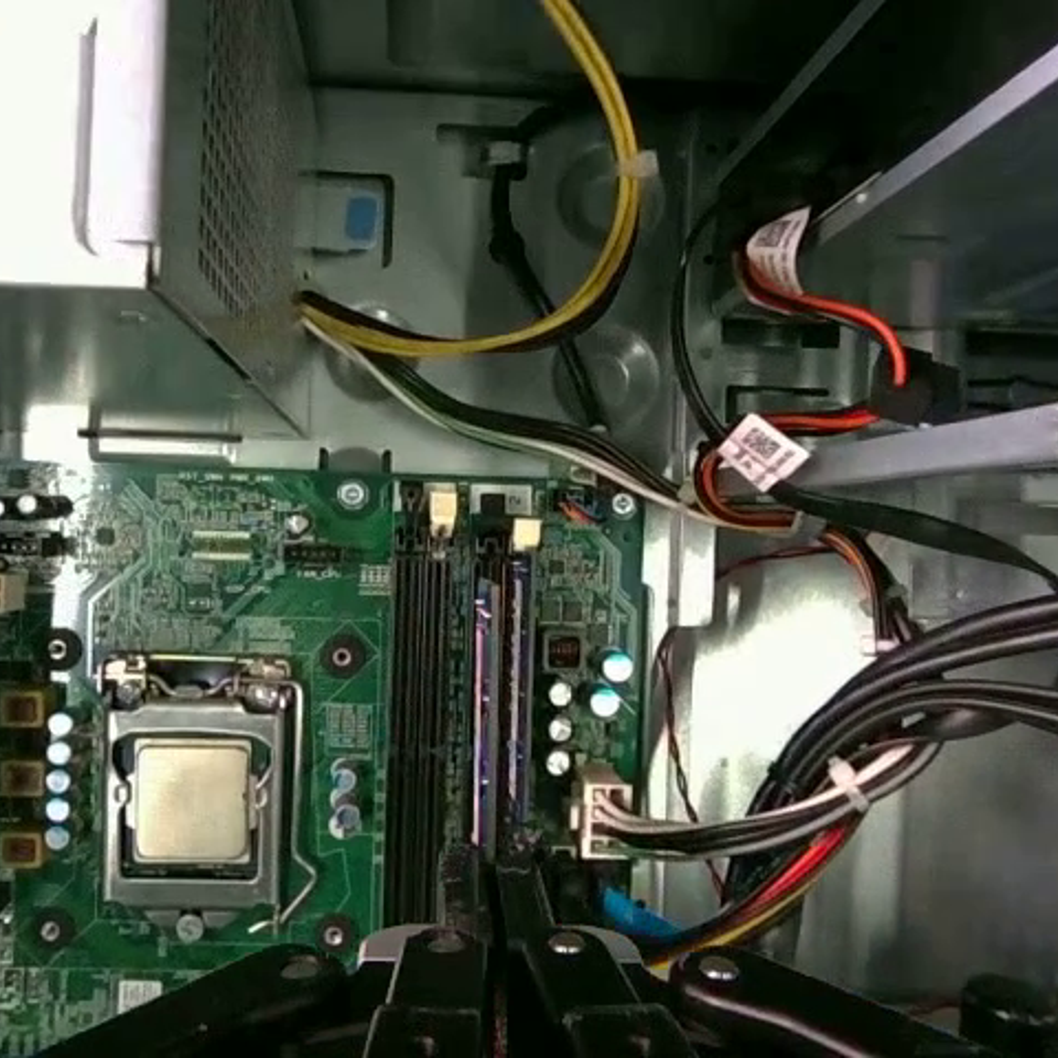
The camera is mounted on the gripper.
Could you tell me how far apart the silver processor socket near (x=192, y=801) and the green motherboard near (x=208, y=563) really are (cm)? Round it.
About 6 centimeters apart.
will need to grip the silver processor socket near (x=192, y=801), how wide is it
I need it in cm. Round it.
Approximately 5 centimeters.
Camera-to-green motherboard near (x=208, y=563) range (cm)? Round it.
The camera is 23 centimeters from the green motherboard near (x=208, y=563).
